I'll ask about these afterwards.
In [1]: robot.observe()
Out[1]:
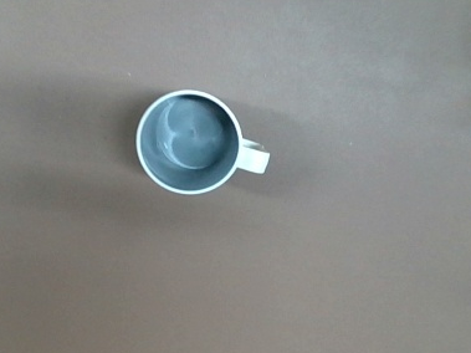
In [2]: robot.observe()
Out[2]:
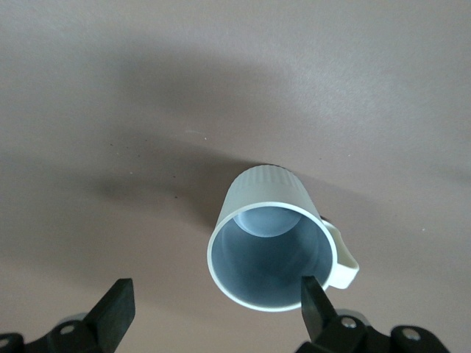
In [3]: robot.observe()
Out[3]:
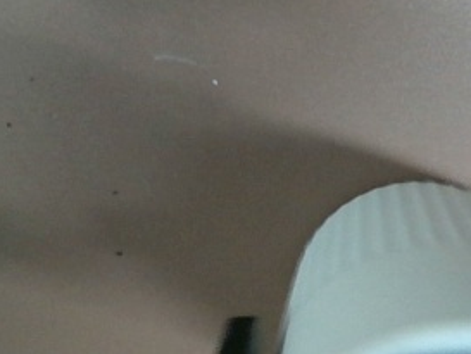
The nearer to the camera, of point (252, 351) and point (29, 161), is point (252, 351).
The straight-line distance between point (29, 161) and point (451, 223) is 13.0cm.
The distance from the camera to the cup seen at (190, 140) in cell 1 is 46.1cm.
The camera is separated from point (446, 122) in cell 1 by 47.1cm.
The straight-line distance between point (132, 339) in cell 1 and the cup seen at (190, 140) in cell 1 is 22.6cm.
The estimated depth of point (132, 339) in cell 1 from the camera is 50.4cm.
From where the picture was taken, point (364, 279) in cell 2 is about 29.3cm away.
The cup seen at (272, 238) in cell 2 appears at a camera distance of 27.9cm.
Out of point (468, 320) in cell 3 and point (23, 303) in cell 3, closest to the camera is point (468, 320) in cell 3.
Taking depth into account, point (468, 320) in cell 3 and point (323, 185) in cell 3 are 8.0cm apart.
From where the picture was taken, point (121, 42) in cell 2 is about 23.8cm away.
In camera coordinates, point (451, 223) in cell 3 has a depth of 17.0cm.
